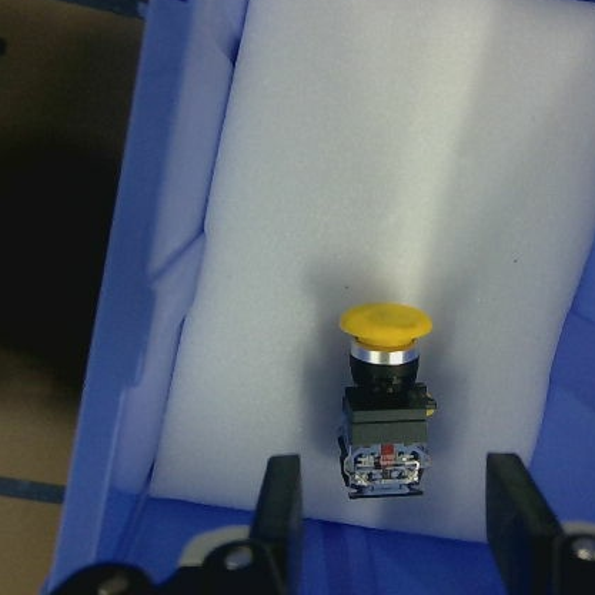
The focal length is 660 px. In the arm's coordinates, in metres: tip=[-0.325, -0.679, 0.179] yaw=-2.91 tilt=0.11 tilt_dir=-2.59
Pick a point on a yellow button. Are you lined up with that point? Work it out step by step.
Yellow button: at (390, 327)
Where the gripper would land: (339, 355)
Error right in the image ≈ 0.019 m
Error up in the image ≈ 0.018 m
Image right, in the arm's axes = (cos(yaw), sin(yaw)) = (cos(-2.91), sin(-2.91)) = (-0.973, -0.230)
Image up, in the arm's axes = (-sin(yaw), cos(yaw)) = (0.230, -0.973)
Move = error right * image right + error up * image up = 0.019 * (-0.973, -0.230) + 0.018 * (0.230, -0.973) = (-0.014, -0.022) m
Target = tip + move = (-0.325, -0.679) + (-0.014, -0.022) = (-0.339, -0.701) m
Distance to move = sqrt((-0.014)^2 + (-0.022)^2) = 0.026 m
Lined up (within 0.02 m)? 0.026 >= 0.02, so no
